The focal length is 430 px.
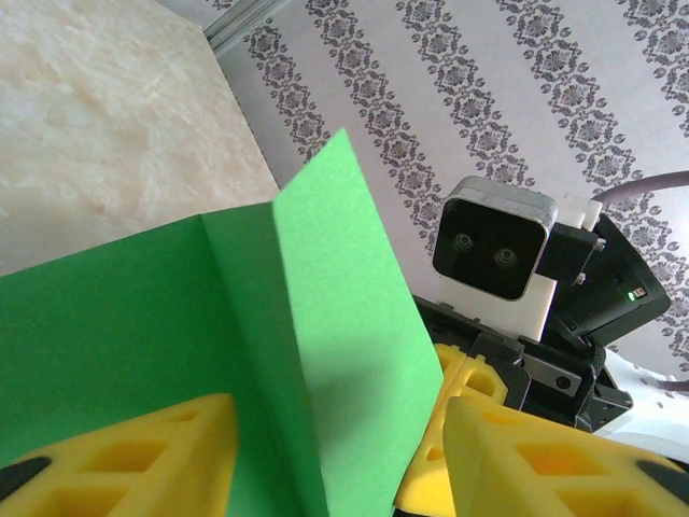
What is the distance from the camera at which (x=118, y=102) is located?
46.3cm

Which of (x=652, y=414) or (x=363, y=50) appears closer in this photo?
(x=652, y=414)

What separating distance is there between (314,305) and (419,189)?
26.72 inches

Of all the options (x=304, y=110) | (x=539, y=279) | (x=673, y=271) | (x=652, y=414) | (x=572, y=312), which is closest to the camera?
(x=539, y=279)

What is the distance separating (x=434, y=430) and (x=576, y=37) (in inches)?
27.27

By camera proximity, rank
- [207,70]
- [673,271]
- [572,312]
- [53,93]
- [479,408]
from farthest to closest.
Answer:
[207,70]
[673,271]
[53,93]
[572,312]
[479,408]

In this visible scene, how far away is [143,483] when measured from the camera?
0.060 meters

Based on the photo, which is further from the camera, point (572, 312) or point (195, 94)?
point (195, 94)

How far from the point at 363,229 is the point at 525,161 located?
0.669 m

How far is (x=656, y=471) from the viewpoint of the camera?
0.205ft

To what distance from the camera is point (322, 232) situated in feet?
0.244

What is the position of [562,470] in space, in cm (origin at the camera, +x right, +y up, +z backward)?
(3.9, -3.6, -7.3)

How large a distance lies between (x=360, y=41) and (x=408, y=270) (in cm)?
40.9

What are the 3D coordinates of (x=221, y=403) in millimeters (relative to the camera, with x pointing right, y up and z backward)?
(-24, -29, -86)

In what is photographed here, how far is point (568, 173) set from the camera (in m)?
0.644

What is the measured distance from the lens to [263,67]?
0.799m

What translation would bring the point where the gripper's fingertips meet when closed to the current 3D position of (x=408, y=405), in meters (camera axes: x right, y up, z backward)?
(0.020, -0.008, -0.030)

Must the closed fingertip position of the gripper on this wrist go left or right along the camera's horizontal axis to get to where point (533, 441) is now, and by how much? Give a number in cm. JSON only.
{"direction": "right", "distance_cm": 3.3}

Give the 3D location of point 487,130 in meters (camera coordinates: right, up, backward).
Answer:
(0.241, 0.211, -0.679)

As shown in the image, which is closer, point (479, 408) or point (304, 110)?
point (479, 408)

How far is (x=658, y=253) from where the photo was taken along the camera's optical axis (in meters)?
0.611

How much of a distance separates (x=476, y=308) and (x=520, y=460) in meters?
0.147

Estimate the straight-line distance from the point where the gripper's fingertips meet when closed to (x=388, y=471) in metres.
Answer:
0.043

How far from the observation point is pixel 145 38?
57.0 centimetres

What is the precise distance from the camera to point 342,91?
753 millimetres

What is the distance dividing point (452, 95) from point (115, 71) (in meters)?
0.493

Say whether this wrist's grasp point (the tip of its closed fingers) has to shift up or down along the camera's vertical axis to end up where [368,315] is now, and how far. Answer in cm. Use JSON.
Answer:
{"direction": "up", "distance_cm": 2.3}
